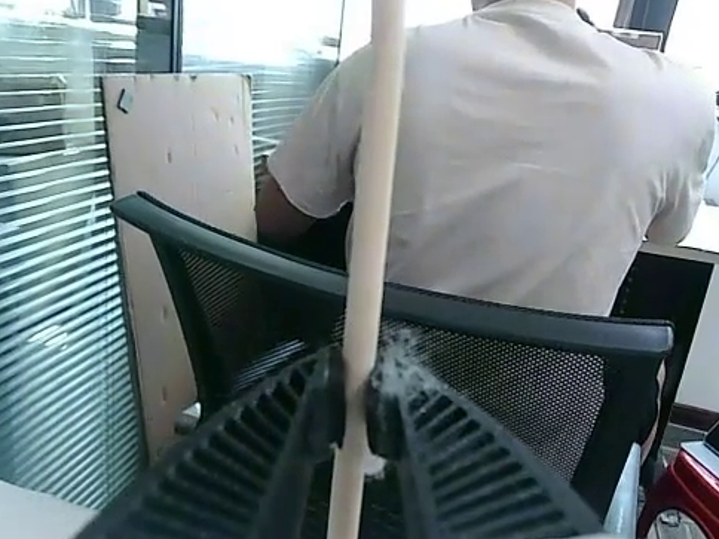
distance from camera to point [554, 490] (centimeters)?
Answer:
9.1 cm
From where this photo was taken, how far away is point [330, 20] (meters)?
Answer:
1.939 m
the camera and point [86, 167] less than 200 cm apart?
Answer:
Yes
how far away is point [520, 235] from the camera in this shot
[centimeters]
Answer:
73.0 cm
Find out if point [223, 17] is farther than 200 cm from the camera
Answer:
No
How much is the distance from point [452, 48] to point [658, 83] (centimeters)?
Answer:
23.1 cm
